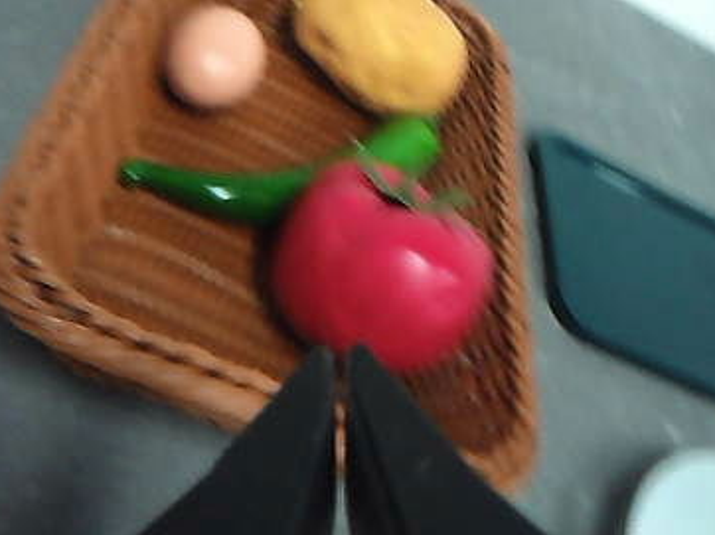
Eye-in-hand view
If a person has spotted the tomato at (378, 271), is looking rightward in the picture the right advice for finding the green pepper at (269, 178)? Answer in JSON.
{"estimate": "no"}
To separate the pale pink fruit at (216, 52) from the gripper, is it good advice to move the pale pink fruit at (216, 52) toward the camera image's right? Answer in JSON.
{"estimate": "no"}
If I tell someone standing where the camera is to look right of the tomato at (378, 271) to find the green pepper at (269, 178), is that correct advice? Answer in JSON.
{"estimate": "no"}
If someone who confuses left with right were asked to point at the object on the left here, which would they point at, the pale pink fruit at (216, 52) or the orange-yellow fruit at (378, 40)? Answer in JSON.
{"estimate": "the orange-yellow fruit"}
